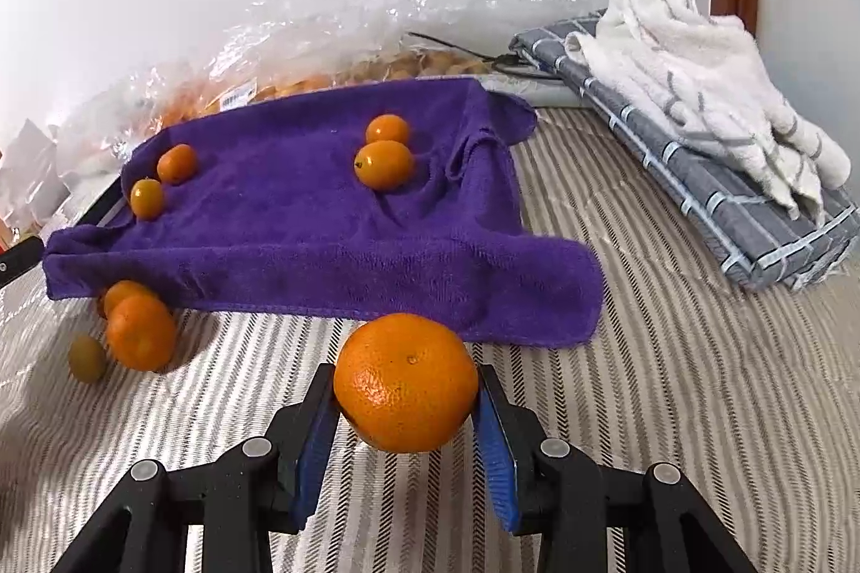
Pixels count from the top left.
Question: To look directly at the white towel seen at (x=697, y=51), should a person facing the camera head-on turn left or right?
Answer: left

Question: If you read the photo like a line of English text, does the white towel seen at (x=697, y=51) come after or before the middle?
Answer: after

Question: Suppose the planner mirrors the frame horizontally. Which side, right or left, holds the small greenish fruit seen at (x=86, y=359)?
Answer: right

